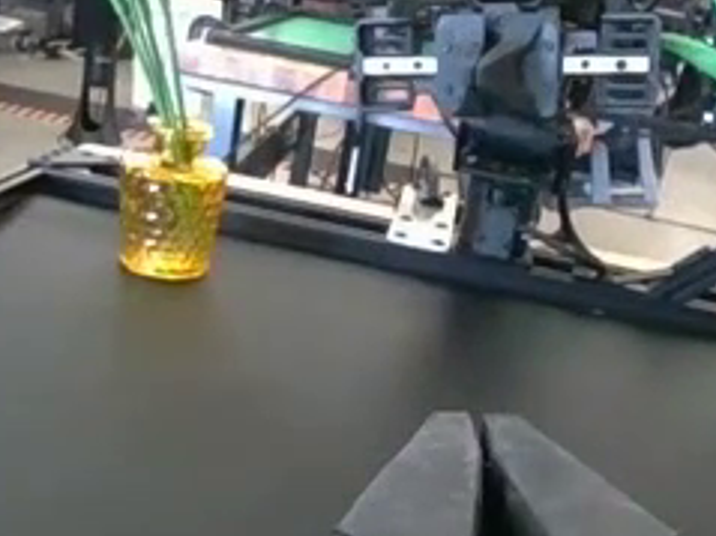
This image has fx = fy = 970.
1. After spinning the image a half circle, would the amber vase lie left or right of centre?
right
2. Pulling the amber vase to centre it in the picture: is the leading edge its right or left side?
right
